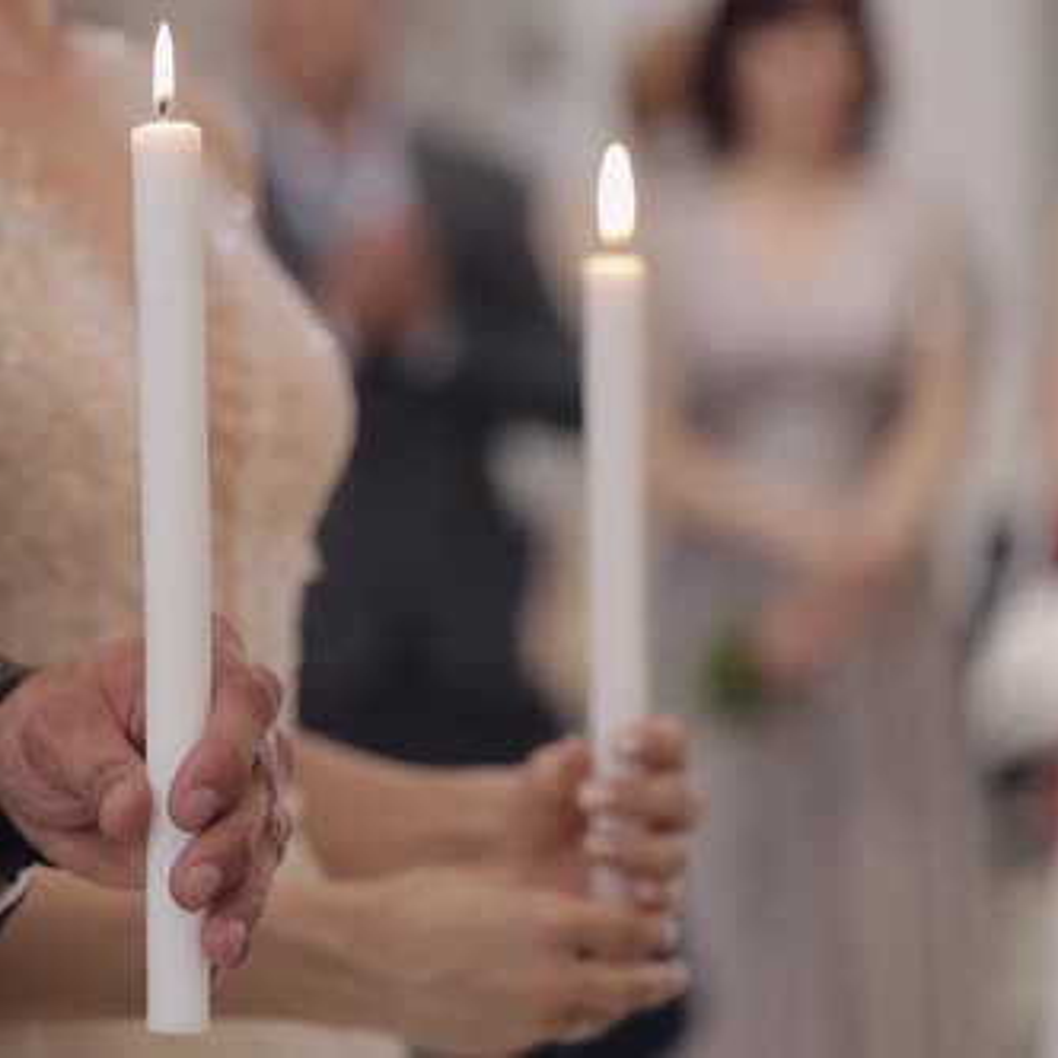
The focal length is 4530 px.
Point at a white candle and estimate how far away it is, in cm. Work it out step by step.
Location: (170, 524)
Opposite edges: (170, 36), (180, 1030)
Size in the image = √((180 − 170)² + (1030 − 36)²) = 994 px
Real size ≈ 29.3 cm
Depth = focal length × real size / size in the image = 4530 × 29.3 / 994 = 133.5 cm
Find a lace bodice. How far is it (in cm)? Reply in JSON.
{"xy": [49, 409], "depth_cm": 175.8}
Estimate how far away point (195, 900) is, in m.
1.35
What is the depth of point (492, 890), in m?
1.75
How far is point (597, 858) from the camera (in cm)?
174.4
